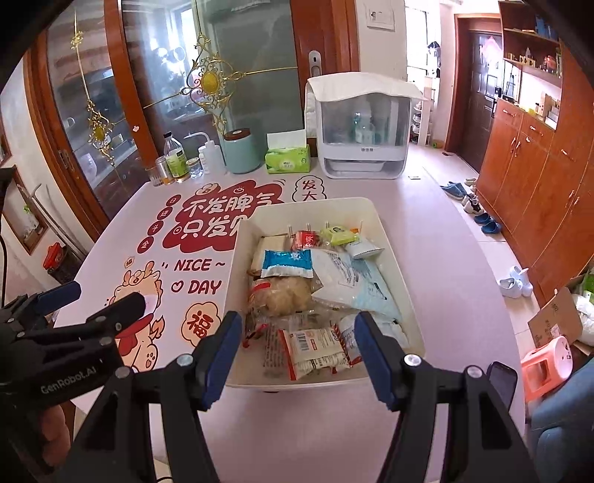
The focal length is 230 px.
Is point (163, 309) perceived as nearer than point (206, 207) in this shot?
Yes

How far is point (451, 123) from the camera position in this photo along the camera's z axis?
2.06 m

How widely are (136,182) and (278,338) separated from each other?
191.5 cm

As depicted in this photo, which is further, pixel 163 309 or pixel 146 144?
pixel 146 144

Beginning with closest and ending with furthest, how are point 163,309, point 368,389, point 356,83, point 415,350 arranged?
point 415,350 < point 368,389 < point 163,309 < point 356,83

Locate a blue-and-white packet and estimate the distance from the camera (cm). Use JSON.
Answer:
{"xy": [286, 264], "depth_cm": 33.0}

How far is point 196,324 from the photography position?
13.72 inches

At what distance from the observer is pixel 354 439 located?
0.702ft

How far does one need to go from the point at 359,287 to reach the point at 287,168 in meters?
0.48

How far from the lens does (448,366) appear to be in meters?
0.26

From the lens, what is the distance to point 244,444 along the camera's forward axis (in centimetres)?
21.8

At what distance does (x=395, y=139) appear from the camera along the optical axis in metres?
0.49

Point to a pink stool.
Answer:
[546,366]

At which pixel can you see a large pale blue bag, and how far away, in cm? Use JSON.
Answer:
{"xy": [353, 282], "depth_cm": 27.0}

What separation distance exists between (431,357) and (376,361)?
273mm

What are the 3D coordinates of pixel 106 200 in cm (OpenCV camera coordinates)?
(-127.0, -36.6, 107.8)

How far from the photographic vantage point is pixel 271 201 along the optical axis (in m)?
0.56

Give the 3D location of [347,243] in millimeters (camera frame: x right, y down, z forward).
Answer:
(84, -20, 381)

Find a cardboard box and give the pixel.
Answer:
(557, 320)

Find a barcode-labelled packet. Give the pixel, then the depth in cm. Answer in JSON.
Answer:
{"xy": [316, 349], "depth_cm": 25.0}

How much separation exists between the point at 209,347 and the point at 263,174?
647 mm

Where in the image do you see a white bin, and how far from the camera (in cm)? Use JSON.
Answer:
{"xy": [381, 262], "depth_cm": 34.7}

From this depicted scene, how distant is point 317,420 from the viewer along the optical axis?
239mm
